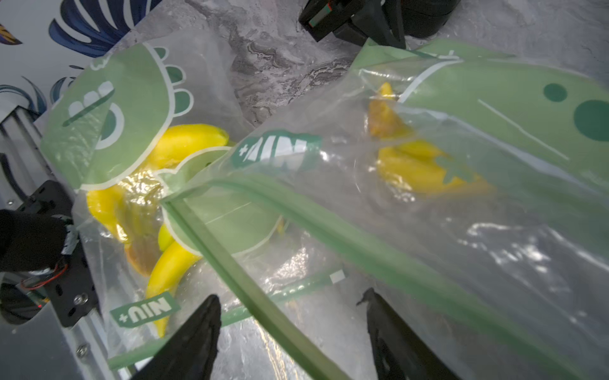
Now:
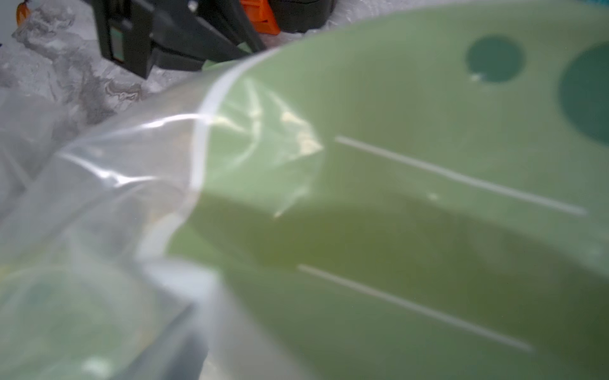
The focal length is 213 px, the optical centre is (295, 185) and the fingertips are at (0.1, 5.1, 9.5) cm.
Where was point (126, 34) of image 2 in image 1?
[333, 12]
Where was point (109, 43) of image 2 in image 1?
[315, 14]
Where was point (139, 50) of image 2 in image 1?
[332, 22]
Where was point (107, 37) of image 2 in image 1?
[317, 11]
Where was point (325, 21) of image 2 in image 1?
[436, 31]
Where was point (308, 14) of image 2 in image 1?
[427, 24]
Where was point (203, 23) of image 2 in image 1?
[382, 15]
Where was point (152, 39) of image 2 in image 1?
[350, 18]
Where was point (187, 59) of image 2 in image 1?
[359, 35]
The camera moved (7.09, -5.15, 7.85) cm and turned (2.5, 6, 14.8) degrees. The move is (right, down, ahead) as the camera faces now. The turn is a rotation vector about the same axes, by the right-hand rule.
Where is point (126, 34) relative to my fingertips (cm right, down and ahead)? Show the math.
In image 1: (333, 12)
Lens distortion: small
With the camera's turn undone = (333, 12) rotated by (-2.5, -6, -14.8) degrees = (267, 26)
Disparity in x = 267 - 126 = 141 px
Pixels from centre = 267 - 295 = -28 px
Depth = (focal length · move right - pixels from centre · move ahead) / disparity = (213 · 7.09 - (-28) · 7.85) / 141 = (1510.17 - (-219.8)) / 141 = 1729.97 / 141 = 12.3 cm
Right of the camera ≈ -9.7 cm
Down from the camera ≈ -8.2 cm
Offset = (right, down, depth) - fingertips = (-9.7, -8.2, 12.3) - (0.1, 5.1, 9.5) = (-9.8, -13.3, 2.8) cm
Between the fingers? no
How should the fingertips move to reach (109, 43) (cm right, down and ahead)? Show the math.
In image 1: (315, 14)
Lens distortion: small
With the camera's turn undone = (315, 14) rotated by (-2.5, -6, -14.8) degrees = (251, 31)
Disparity in x = 251 - 109 = 142 px
Pixels from centre = 251 - 295 = -44 px
Depth = (focal length · move right - pixels from centre · move ahead) / disparity = (213 · 7.09 - (-44) · 7.85) / 142 = (1510.17 - (-345.4)) / 142 = 1855.57 / 142 = 13.1 cm
Right of the camera ≈ -11.4 cm
Down from the camera ≈ -8.2 cm
Offset = (right, down, depth) - fingertips = (-11.4, -8.2, 13.1) - (0.1, 5.1, 9.5) = (-11.5, -13.3, 3.6) cm
Between the fingers? no
